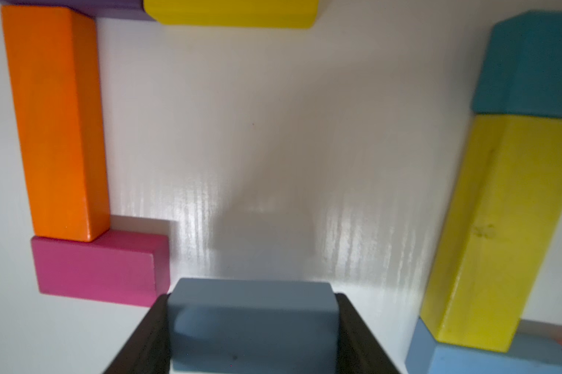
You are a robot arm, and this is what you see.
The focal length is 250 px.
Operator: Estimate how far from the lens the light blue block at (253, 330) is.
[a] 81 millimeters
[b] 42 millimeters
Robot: a
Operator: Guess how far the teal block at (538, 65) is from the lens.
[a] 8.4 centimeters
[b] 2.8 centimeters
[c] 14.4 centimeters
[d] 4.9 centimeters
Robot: a
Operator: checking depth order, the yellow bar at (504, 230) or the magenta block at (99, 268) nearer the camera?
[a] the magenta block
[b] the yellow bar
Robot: b
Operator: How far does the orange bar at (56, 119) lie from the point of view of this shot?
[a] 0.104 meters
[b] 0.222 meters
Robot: a
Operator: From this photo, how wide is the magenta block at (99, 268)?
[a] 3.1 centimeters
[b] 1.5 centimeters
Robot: a
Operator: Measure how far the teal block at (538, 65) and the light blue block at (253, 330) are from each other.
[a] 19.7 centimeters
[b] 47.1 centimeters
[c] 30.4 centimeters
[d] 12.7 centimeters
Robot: d
